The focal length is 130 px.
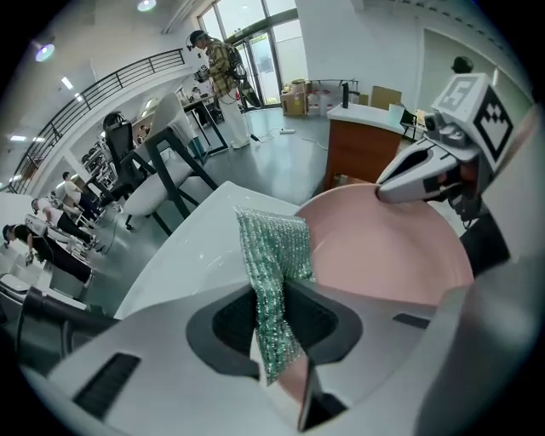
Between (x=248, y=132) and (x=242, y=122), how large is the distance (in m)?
0.18

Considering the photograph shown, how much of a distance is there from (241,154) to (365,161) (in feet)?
4.43

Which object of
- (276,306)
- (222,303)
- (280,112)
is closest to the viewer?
(222,303)

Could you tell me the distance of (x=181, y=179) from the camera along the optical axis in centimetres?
47.5

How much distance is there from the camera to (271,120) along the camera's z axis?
2282mm

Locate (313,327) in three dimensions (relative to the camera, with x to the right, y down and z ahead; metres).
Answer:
(0.029, 0.076, 0.069)

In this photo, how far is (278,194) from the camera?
98.0 centimetres

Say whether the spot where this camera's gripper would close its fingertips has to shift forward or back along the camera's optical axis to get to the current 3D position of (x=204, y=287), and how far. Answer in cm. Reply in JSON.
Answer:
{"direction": "forward", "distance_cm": 4.3}

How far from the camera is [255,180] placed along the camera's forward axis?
112.0 centimetres

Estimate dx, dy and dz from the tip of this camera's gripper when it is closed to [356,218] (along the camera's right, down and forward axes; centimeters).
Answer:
(9.9, -5.1, 3.4)

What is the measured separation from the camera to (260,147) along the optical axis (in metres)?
1.53

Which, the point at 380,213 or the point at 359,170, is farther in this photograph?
the point at 359,170

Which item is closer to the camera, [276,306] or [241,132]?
[276,306]

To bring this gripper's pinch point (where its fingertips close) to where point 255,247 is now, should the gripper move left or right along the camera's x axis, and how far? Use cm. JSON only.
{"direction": "left", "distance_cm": 2.0}

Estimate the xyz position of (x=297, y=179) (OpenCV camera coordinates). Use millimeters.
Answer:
(225, -322, 1060)

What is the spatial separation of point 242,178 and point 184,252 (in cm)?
109.1

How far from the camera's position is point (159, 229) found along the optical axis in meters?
0.98

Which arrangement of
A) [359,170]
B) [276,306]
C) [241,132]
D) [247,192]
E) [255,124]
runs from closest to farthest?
[276,306]
[247,192]
[359,170]
[241,132]
[255,124]

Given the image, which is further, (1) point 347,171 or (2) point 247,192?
(1) point 347,171

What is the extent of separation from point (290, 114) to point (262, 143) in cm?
161.0

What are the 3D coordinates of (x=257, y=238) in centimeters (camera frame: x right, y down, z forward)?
(-1.1, 1.7, 10.0)

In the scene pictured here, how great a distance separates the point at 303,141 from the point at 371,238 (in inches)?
66.58

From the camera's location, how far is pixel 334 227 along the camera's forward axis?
0.14 metres

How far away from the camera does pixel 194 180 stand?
1323mm

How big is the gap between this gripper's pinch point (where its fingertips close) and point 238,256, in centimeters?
8.5

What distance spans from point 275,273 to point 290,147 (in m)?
1.60

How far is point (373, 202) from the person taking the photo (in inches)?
5.53
